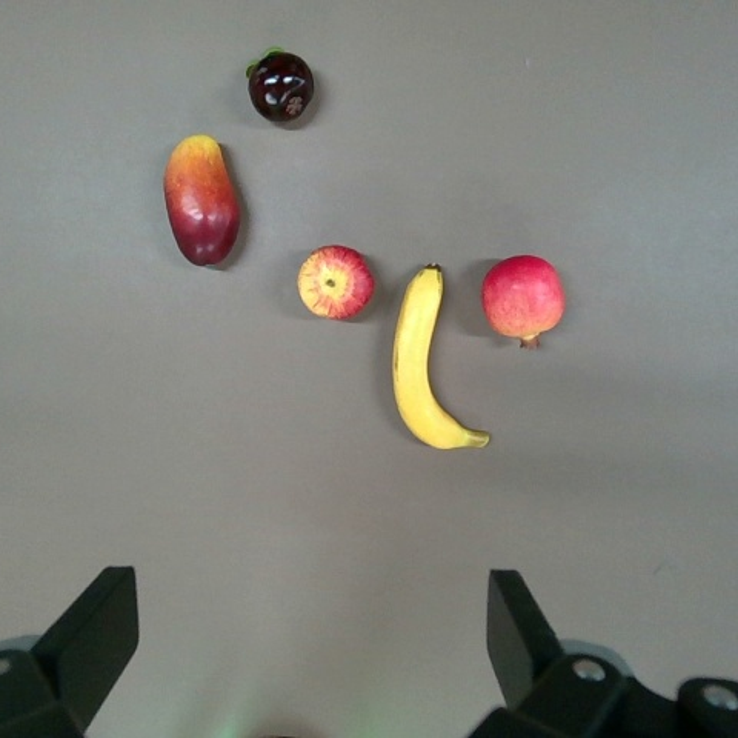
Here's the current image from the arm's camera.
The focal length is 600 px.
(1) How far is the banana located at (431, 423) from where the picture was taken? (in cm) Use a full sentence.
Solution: Along the camera's viewing axis, the banana located at (431, 423) is 59.4 cm out.
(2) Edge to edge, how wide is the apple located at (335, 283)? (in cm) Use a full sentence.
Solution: The physical width of the apple located at (335, 283) comes out to 6.9 cm.
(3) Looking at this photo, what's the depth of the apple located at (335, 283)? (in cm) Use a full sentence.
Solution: The apple located at (335, 283) has a depth from the camera of 54.5 cm.
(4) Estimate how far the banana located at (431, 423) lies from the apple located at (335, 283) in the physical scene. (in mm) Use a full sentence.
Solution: The banana located at (431, 423) lies at a distance from the apple located at (335, 283) of about 169 mm.
